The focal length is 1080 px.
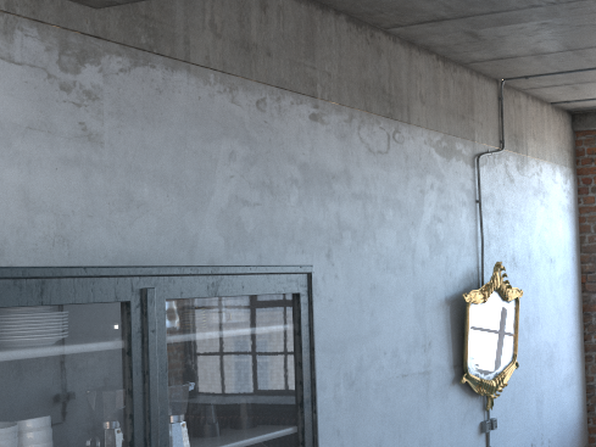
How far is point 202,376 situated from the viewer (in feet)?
14.2

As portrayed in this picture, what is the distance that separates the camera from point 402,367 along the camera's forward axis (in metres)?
7.19

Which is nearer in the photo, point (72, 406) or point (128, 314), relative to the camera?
point (72, 406)

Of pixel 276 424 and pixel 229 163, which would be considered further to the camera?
pixel 229 163

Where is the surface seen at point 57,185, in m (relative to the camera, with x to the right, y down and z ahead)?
(-0.96, -0.15, 4.53)

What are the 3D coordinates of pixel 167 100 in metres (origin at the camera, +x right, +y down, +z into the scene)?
(-0.60, -0.58, 5.18)

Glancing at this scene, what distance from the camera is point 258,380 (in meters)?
4.68

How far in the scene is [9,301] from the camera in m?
3.48

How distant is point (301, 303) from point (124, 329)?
1190 millimetres

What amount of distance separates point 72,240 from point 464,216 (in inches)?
170

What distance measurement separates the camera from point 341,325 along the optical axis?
6501 millimetres

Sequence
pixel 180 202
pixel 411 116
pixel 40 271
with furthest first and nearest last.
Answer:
pixel 411 116
pixel 180 202
pixel 40 271

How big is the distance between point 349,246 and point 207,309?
2.35 m

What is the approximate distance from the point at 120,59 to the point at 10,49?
2.11 feet

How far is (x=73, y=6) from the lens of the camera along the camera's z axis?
4.68 metres

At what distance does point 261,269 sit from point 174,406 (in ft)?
2.52

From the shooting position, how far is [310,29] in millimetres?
6377

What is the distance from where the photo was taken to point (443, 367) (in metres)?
7.76

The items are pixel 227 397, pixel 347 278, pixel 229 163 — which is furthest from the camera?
pixel 347 278

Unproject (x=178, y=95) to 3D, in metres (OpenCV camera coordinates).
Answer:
(-0.56, -0.61, 5.26)

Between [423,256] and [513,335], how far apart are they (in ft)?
5.70

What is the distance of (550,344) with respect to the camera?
9.94 metres
